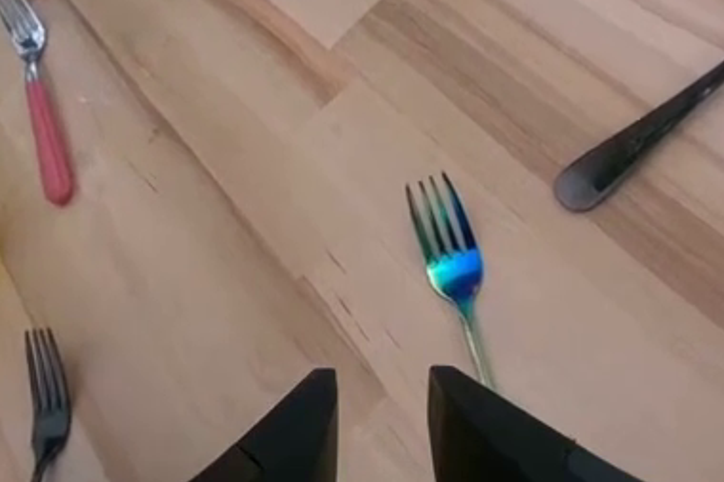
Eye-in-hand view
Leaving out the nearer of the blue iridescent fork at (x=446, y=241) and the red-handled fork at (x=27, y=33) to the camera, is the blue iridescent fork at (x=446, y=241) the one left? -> no
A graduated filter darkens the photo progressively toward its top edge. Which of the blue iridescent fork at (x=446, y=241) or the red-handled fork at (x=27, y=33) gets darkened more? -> the red-handled fork
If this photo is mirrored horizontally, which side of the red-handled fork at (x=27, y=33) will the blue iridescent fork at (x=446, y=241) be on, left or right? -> left
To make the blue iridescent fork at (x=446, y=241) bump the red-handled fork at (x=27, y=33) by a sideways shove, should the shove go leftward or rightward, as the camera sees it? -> leftward
